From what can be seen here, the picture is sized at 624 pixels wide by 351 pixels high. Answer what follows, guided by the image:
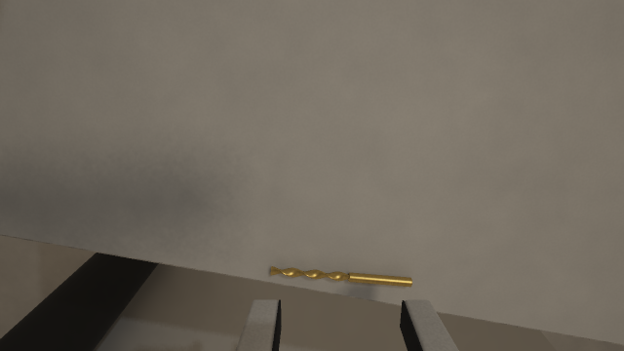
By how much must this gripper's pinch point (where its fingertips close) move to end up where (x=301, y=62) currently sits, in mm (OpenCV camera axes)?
(-14, -87, 4)

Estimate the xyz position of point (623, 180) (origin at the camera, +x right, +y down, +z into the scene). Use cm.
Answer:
(12.1, 0.2, 14.1)

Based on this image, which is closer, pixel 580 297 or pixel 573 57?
pixel 573 57

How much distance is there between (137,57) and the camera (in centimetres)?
12.9

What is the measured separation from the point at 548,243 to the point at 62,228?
20.0 cm

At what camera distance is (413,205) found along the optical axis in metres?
0.146

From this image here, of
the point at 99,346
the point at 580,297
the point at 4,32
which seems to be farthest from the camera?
the point at 99,346

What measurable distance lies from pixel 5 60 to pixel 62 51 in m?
0.022

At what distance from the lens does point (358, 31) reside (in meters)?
0.126

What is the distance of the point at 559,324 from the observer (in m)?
0.163

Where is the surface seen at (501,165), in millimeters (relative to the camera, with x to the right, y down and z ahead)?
(73, -4, 140)

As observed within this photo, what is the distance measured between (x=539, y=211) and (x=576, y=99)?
0.044 m

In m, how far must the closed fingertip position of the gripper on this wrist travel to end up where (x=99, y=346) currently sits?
0.520

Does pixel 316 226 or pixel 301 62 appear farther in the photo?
pixel 316 226

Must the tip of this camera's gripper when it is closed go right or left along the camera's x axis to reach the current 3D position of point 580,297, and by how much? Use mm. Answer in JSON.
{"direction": "right", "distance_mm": 107}

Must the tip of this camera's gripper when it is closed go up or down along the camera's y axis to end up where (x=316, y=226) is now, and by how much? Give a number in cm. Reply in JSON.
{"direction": "up", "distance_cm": 2.6}

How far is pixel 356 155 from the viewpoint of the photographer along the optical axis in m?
0.140

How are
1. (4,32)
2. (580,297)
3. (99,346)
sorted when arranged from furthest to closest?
(99,346) > (580,297) > (4,32)

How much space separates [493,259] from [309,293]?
59.1 centimetres

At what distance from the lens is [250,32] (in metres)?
0.126

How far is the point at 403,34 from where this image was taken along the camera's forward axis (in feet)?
0.412

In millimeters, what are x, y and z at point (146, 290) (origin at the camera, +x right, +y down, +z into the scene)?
(-283, 197, 627)

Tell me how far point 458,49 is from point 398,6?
0.026 metres

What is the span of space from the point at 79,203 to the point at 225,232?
0.060 meters

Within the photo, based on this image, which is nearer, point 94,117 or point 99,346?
point 94,117

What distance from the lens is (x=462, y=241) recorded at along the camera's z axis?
0.151 meters

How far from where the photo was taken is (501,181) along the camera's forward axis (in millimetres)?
142
